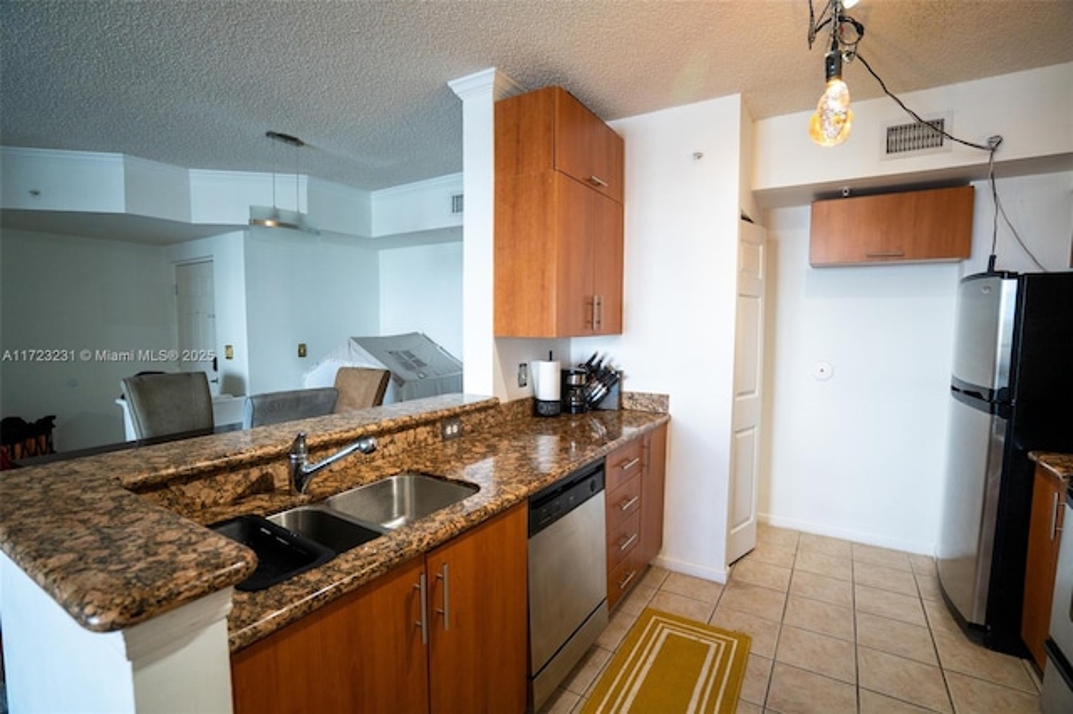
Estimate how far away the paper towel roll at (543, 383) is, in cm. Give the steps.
Edges: (545, 360), (545, 401)
Real size ≈ 22.0 cm
Apparent size = 401 - 360 = 41 px
Focal length ≈ 490 px
Distance = focal length × real size / apparent size = 490 × 22.0 / 41 = 262.9 cm
